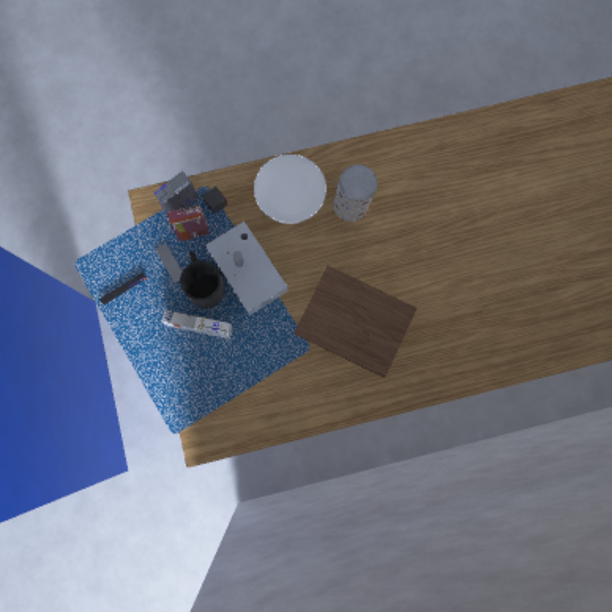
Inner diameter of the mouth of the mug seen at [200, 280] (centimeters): 6.3 cm
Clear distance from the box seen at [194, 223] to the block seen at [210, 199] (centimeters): 2.1 cm
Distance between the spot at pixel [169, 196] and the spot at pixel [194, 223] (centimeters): 6.7 cm
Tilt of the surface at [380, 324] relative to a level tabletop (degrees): 0°
